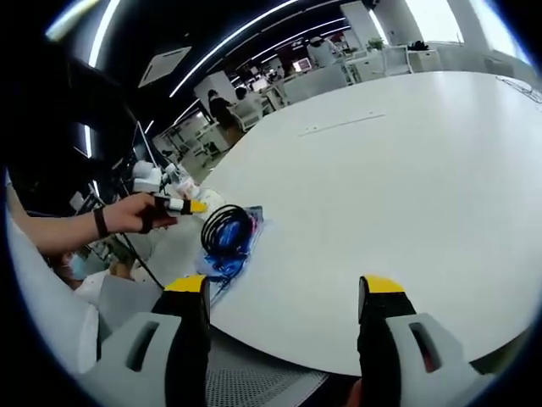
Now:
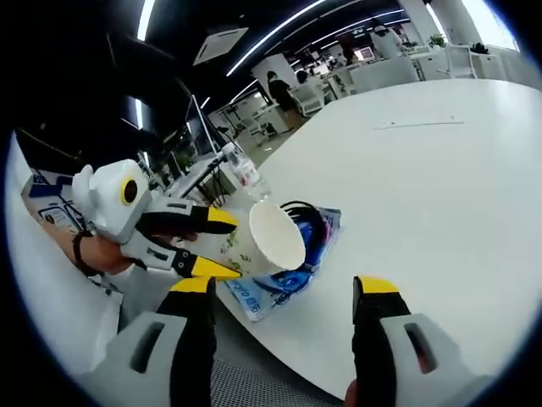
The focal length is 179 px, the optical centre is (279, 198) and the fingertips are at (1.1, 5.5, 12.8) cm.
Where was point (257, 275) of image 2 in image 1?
[201, 267]
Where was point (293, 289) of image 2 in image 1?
[232, 275]
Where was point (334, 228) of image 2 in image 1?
[258, 222]
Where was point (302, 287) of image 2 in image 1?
[239, 272]
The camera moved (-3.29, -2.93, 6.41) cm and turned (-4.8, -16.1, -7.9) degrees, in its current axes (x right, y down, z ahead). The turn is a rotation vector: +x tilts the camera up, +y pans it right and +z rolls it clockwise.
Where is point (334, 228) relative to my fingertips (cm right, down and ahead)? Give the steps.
Same point in image 1: (258, 222)
Lens distortion: small
With the camera's turn undone = (258, 222) rotated by (4.8, 16.1, 7.9) degrees = (306, 207)
Parallax in x = 306 - 334 = -28 px
Pixels from centre = 306 - 279 = 27 px
Depth = (focal length * move right - pixels from centre * move ahead) / parallax = (179 * (-3.29) - 27 * 6.41) / (-28) = (-588.91 - 173.07) / (-28) = -761.98 / (-28) = 27.2 cm
Right of the camera ≈ 8.7 cm
Down from the camera ≈ 4.8 cm
From the fingertips = (right, down, depth) - fingertips = (8.7, 4.8, 27.2) - (1.1, 5.5, 12.8) = (7.6, -0.7, 14.4) cm
Would the fingertips close on that exact spot? no
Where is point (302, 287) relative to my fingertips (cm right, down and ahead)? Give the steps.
Same point in image 1: (239, 272)
Lens distortion: too large to triangulate
Depth ≈ 22.3 cm
Right of the camera ≈ 3.2 cm
Down from the camera ≈ 12.3 cm
From the fingertips = (right, down, depth) - fingertips = (3.2, 12.3, 22.3) - (1.1, 5.5, 12.8) = (2.1, 6.8, 9.5) cm
Would the fingertips close on that exact spot? no
